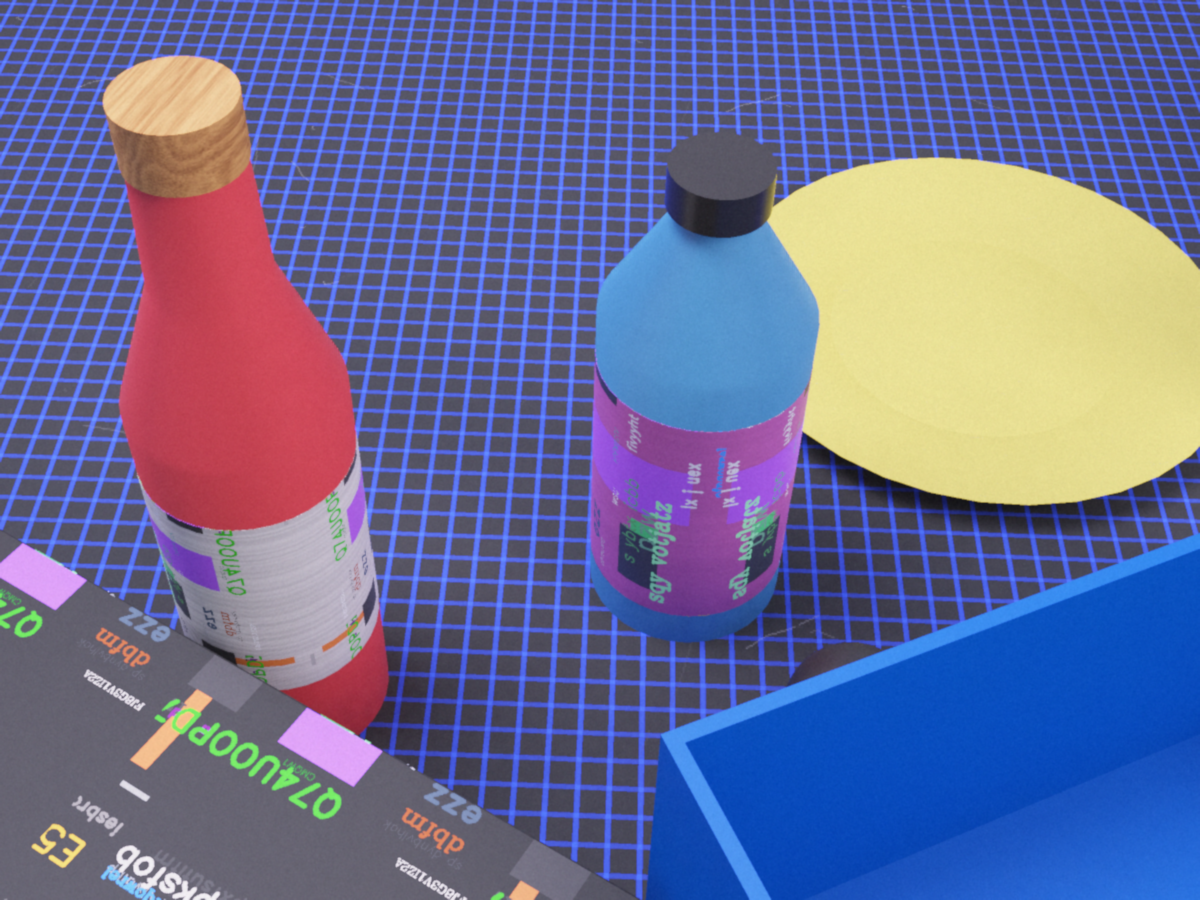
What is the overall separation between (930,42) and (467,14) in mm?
230

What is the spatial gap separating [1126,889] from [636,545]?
181 mm

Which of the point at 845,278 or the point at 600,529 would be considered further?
the point at 845,278

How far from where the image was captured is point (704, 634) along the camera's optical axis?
535 mm

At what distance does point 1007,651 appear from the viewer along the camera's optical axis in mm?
410

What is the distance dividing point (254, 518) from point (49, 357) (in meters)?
0.248

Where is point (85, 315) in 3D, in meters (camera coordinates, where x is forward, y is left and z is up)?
(0.639, 0.207, 0.054)

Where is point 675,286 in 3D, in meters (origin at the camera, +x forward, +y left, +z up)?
(0.441, -0.021, 0.045)

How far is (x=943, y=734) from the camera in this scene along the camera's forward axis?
43.0 cm

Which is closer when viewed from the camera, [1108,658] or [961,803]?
[1108,658]

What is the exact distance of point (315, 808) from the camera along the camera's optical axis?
421 millimetres

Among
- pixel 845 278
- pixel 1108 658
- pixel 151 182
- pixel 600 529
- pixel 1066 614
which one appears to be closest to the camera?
pixel 151 182

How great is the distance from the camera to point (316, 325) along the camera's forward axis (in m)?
0.413

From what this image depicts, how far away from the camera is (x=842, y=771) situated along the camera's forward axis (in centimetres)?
41.9

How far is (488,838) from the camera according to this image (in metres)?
0.416

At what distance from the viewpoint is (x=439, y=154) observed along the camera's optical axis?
715mm

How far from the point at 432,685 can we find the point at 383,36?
38.1 centimetres
